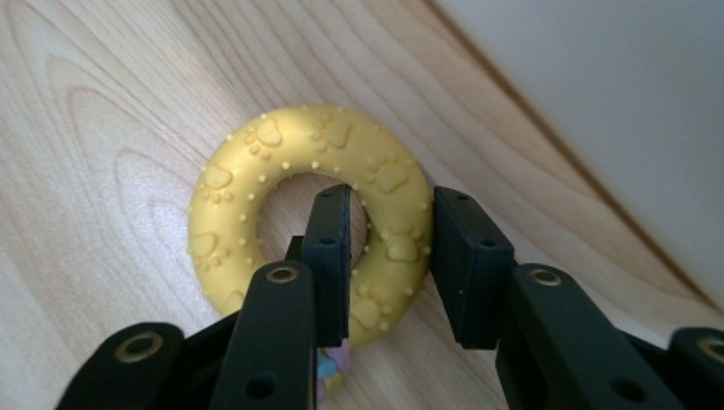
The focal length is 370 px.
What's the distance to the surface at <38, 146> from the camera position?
Around 12.4 cm.
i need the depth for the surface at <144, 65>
About 12.9 cm from the camera.
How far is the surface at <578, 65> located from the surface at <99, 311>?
Around 18.0 cm, point to point.
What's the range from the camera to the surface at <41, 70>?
Roughly 12.9 cm from the viewpoint.
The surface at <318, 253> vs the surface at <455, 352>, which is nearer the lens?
The surface at <318, 253> sits closer.
